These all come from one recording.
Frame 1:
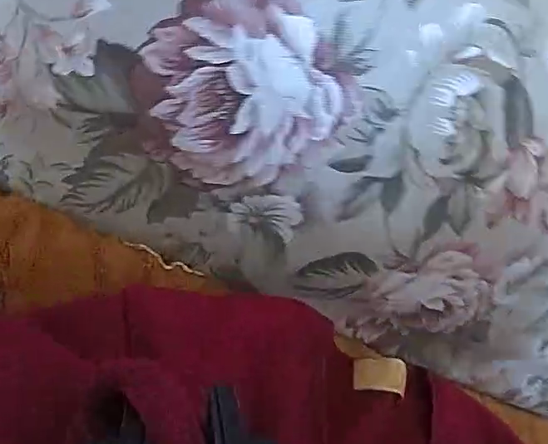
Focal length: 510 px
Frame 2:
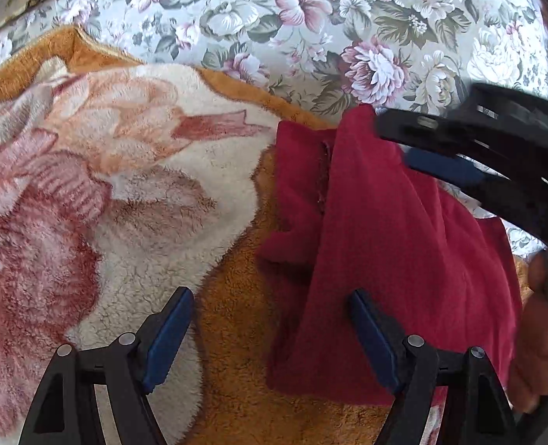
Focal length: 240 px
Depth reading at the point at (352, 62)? 21.5 centimetres.
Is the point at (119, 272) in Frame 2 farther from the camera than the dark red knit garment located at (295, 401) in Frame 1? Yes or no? No.
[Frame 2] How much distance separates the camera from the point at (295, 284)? 13.9 centimetres.
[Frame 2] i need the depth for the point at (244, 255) 14.1 centimetres.
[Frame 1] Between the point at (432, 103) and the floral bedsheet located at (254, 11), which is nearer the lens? The floral bedsheet located at (254, 11).
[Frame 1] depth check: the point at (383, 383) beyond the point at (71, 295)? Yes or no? Yes.
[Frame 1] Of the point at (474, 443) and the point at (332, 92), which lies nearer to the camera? The point at (332, 92).
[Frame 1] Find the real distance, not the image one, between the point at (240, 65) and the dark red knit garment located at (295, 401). 13.8 centimetres.
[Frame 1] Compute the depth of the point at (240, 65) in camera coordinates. 18.1 centimetres.
